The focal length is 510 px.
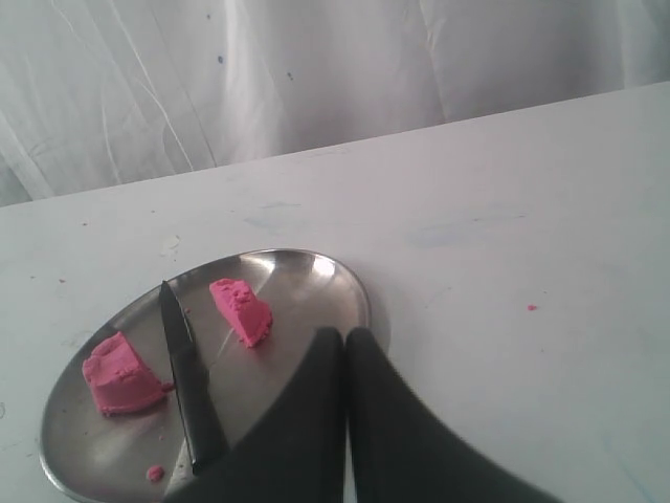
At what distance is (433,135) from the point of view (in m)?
0.70

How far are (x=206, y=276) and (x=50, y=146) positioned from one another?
650 millimetres

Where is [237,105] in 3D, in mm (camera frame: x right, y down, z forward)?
(-156, -198, 840)

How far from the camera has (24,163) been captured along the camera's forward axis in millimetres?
1017

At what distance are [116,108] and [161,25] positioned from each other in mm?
185

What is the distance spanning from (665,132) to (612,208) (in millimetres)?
166

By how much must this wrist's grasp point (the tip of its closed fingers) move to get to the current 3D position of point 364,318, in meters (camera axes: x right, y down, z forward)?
(0.023, 0.037, 0.279)

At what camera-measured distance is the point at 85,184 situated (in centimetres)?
101.7

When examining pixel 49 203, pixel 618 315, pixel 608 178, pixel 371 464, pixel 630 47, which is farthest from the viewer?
pixel 49 203

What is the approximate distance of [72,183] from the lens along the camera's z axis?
102.1 cm

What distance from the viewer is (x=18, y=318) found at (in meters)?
0.56

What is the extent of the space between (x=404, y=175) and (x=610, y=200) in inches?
8.88

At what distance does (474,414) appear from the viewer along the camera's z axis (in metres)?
0.31

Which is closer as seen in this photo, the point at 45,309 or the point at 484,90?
the point at 45,309

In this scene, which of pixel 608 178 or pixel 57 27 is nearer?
pixel 608 178

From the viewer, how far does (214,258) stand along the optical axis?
0.56m

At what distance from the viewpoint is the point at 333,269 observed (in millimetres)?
457

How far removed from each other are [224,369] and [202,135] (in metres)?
0.58

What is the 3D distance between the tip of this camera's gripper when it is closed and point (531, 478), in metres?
0.20

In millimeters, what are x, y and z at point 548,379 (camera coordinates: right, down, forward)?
(131, 94, 319)

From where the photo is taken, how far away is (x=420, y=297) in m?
0.42

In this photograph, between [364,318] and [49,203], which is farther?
[49,203]

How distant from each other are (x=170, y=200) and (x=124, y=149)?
261mm

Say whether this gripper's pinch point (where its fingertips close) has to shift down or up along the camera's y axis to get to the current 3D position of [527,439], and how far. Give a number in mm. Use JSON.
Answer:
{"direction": "down", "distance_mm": 84}

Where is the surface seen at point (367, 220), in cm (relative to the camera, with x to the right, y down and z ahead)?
(3.7, -0.7, 54.6)

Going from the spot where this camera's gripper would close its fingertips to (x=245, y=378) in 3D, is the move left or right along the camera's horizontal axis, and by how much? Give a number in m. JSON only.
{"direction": "left", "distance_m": 0.066}

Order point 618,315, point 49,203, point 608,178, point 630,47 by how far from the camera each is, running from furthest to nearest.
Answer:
point 49,203 → point 630,47 → point 608,178 → point 618,315
